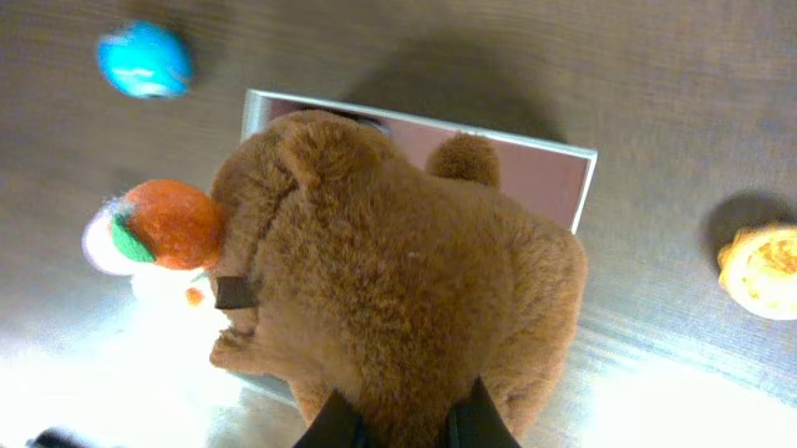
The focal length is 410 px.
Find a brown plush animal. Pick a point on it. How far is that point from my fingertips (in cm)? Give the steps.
Where the fingertips would meet: at (394, 370), depth ≈ 9.5 cm
Brown plush animal: at (416, 281), depth ≈ 7.2 cm
Ahead = object depth - fingertip depth = 7.2 - 9.5 = -2.3 cm
Right of the fingertips ≈ 0.4 cm
Down from the fingertips ≈ -2.4 cm
Straight-line distance = sqrt(ahead^2 + right^2 + down^2) = sqrt((-2.3)^2 + 0.4^2 + (-2.4)^2) = 3.3 cm
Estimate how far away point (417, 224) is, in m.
0.076
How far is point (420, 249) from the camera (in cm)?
7.4
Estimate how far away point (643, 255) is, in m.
0.272
